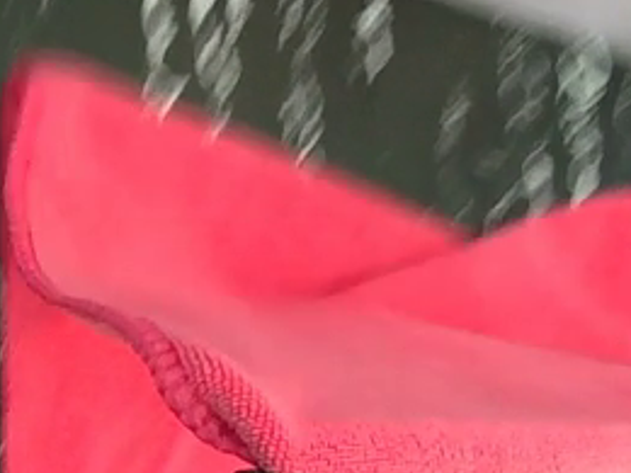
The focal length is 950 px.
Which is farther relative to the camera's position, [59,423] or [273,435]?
[59,423]

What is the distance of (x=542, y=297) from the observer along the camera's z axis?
399 millimetres

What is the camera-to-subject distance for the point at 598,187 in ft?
1.536

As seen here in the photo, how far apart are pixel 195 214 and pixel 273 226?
33 mm

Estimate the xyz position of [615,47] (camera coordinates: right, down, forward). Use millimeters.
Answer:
(150, -93, 497)

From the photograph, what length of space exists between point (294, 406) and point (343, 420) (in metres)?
0.011

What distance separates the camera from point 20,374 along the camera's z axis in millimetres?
278

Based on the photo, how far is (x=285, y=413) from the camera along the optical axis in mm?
164

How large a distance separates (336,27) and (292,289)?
111 millimetres

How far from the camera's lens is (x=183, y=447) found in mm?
303

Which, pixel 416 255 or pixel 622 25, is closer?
pixel 416 255

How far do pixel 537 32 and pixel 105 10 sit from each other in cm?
22.1

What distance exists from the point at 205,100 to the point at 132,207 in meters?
0.056

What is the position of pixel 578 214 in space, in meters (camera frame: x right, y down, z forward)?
(0.119, -0.009, 0.439)

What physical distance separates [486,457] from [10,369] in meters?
0.153

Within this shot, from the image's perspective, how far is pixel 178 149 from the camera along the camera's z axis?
12.76 inches

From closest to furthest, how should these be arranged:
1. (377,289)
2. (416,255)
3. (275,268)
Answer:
(275,268), (377,289), (416,255)

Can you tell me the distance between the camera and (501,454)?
0.193 meters

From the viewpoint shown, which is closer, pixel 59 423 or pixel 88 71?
pixel 59 423

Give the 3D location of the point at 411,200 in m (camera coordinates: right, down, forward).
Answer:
(0.039, -0.014, 0.391)

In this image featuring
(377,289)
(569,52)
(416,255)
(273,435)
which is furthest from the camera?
(569,52)

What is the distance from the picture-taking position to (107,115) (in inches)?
12.27

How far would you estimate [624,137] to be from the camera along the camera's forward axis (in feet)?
1.605
